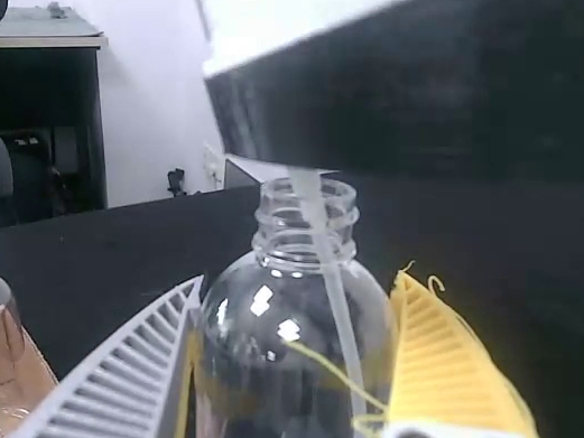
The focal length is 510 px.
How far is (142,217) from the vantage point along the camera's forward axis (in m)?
0.544

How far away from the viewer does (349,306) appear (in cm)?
11.4

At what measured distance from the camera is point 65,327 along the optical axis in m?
0.371

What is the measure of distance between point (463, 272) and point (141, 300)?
12.00 inches

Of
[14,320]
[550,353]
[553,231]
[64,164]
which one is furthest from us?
[64,164]

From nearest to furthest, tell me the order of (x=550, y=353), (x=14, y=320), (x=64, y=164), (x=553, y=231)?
1. (x=14, y=320)
2. (x=550, y=353)
3. (x=553, y=231)
4. (x=64, y=164)

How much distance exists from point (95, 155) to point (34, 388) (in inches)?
60.70

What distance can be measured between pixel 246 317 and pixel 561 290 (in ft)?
1.530

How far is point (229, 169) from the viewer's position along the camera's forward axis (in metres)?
1.668

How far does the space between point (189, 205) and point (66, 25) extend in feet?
3.961

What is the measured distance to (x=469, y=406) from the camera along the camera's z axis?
8.6 centimetres

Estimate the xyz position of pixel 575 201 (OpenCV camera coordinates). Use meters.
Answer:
(0.398, -0.025, 0.731)

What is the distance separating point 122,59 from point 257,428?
1.717 metres

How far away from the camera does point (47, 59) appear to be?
144.2 cm

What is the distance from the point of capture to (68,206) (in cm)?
159.5

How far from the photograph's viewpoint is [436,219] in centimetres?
62.1

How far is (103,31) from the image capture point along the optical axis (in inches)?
63.14

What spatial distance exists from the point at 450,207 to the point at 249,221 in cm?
26.8

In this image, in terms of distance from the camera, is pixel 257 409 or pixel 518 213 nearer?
pixel 257 409

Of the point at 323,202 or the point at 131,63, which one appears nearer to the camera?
the point at 323,202

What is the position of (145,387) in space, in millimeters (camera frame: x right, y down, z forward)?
(-27, 31, 94)

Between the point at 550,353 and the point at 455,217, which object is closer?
the point at 550,353

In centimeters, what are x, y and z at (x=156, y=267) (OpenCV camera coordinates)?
(-12.2, 4.3, 45.8)
